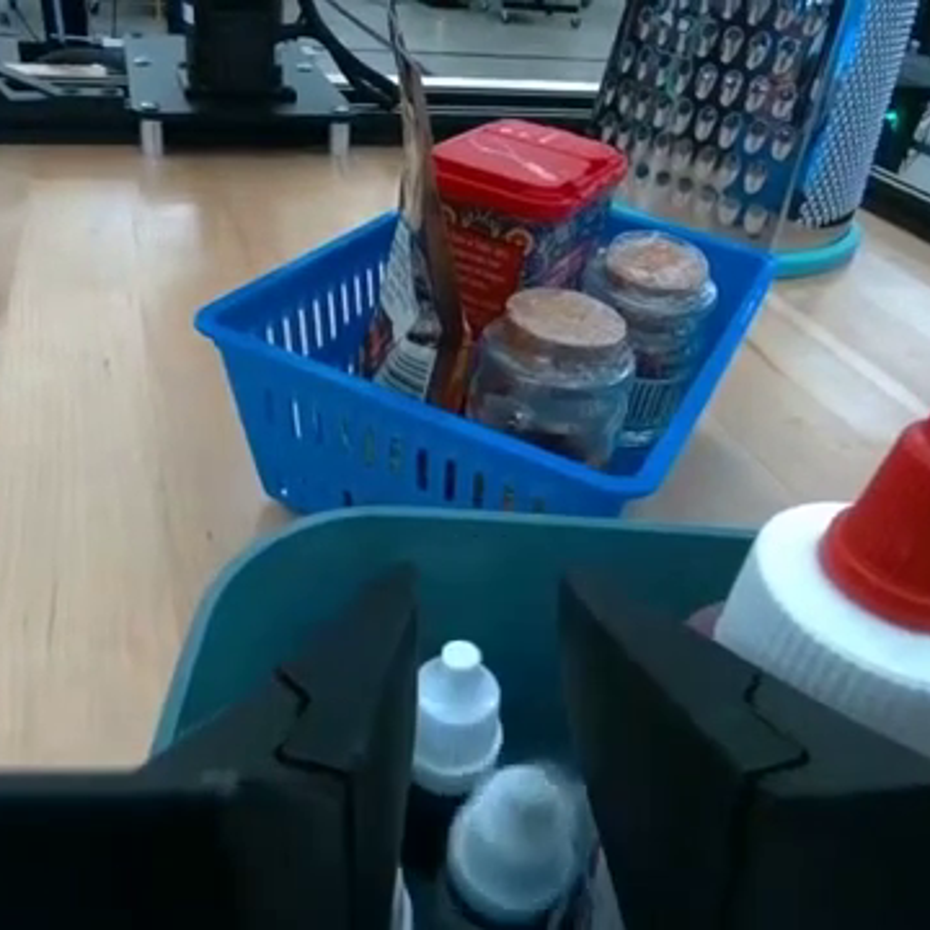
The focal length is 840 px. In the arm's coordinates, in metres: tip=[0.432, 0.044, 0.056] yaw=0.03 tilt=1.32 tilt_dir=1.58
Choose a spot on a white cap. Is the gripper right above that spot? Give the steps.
White cap: pixel (458, 693)
Spot straight below the gripper: (473, 754)
Error right in the picture: about -0.003 m
Error up in the picture: about 0.008 m
Picture right, in the arm's axes = (cos(yaw), sin(yaw)) = (cos(0.03), sin(0.03)) = (1.000, 0.030)
Picture up, in the arm's axes = (-sin(yaw), cos(yaw)) = (-0.030, 1.000)
Move = error right * picture right + error up * picture up = -0.003 * (1.000, 0.030) + 0.008 * (-0.030, 1.000) = (-0.003, 0.008) m
Goal = tip + move = (0.432, 0.044) + (-0.003, 0.008) = (0.429, 0.052) m
Distance to move = sqrt((-0.003)^2 + 0.008^2) = 0.009 m
Lined up (within 0.02 m)? 0.009 < 0.02, so yes
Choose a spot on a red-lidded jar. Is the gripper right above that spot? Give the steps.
Red-lidded jar: pixel (528, 176)
Spot straight below the gripper: (473, 754)
Error right in the picture: about 0.017 m
Error up in the picture: about 0.148 m
Picture right, in the arm's axes = (cos(yaw), sin(yaw)) = (cos(0.03), sin(0.03)) = (1.000, 0.030)
Picture up, in the arm's axes = (-sin(yaw), cos(yaw)) = (-0.030, 1.000)
Move = error right * picture right + error up * picture up = 0.017 * (1.000, 0.030) + 0.148 * (-0.030, 1.000) = (0.013, 0.149) m
Goal = tip + move = (0.432, 0.044) + (0.013, 0.149) = (0.445, 0.193) m
Distance to move = sqrt(0.013^2 + 0.149^2) = 0.150 m
Lined up (within 0.02 m)? 0.150 >= 0.02, so no
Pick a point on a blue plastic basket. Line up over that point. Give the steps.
Blue plastic basket: pixel (355, 443)
Spot straight below the gripper: (473, 754)
Error right in the picture: about -0.023 m
Error up in the picture: about 0.084 m
Picture right, in the arm's axes = (cos(yaw), sin(yaw)) = (cos(0.03), sin(0.03)) = (1.000, 0.030)
Picture up, in the arm's axes = (-sin(yaw), cos(yaw)) = (-0.030, 1.000)
Move = error right * picture right + error up * picture up = -0.023 * (1.000, 0.030) + 0.084 * (-0.030, 1.000) = (-0.026, 0.083) m
Goal = tip + move = (0.432, 0.044) + (-0.026, 0.083) = (0.406, 0.127) m
Distance to move = sqrt((-0.026)^2 + 0.083^2) = 0.087 m
Lined up before moving (within 0.02 m)? 0.087 >= 0.02, so no
